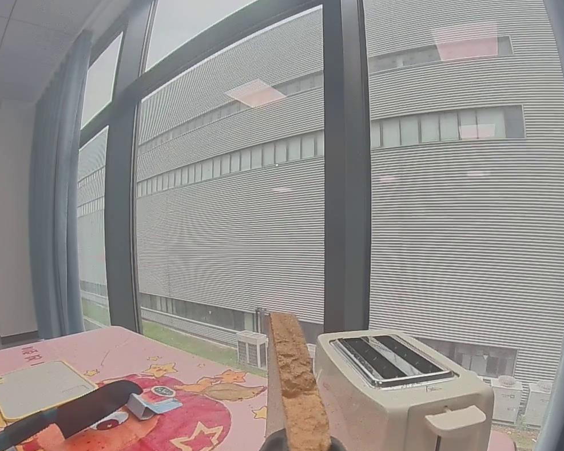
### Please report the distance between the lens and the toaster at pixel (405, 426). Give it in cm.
roughly 18.1 cm

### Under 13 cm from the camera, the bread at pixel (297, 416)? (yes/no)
yes

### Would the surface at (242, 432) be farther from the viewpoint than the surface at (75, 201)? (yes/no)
no

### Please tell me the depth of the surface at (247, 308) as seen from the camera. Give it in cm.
roughly 118.1 cm

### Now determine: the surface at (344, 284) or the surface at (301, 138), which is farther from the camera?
the surface at (301, 138)

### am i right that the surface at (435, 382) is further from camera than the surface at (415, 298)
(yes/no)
no

